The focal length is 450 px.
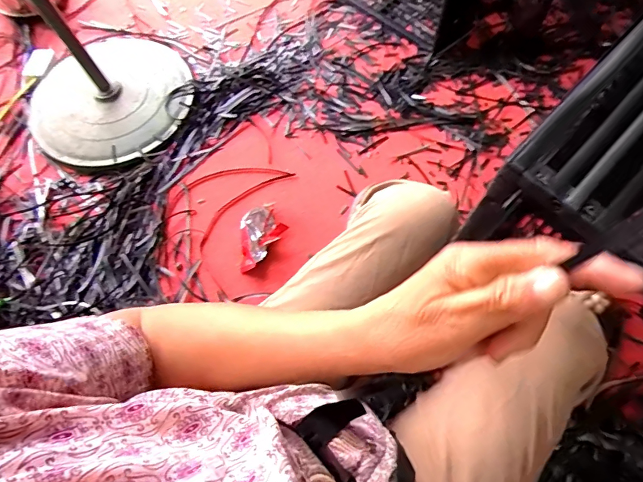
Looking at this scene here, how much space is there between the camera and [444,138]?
118.7 centimetres

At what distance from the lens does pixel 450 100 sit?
48.78 inches

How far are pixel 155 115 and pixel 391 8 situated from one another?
79.3cm

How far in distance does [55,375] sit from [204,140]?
1.019 m

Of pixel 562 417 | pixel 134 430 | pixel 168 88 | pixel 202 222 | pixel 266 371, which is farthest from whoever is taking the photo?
pixel 168 88

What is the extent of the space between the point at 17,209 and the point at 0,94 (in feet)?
1.640

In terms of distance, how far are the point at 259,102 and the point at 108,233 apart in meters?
0.526

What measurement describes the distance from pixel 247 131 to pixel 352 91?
315 mm

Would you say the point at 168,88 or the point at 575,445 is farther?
the point at 168,88

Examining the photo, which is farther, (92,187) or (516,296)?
(92,187)

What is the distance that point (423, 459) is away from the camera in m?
0.454

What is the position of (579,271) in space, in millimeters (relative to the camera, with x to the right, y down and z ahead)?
(124, 15, 215)

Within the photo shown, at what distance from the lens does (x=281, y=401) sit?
0.440 m

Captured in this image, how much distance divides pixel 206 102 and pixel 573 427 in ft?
3.791

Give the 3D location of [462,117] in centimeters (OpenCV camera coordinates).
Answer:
(38.0, -33.1, 120.4)

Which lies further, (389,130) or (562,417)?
(389,130)

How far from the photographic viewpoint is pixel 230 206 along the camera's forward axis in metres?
1.130

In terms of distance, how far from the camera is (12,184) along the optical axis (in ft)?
3.950

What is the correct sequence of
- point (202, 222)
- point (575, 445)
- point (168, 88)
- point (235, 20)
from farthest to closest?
point (235, 20)
point (168, 88)
point (202, 222)
point (575, 445)

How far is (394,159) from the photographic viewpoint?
3.812 feet

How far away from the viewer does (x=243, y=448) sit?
28.1 cm

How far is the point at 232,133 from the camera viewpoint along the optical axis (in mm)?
1218

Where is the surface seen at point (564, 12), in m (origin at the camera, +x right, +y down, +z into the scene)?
(0.722, -0.678, 1.329)
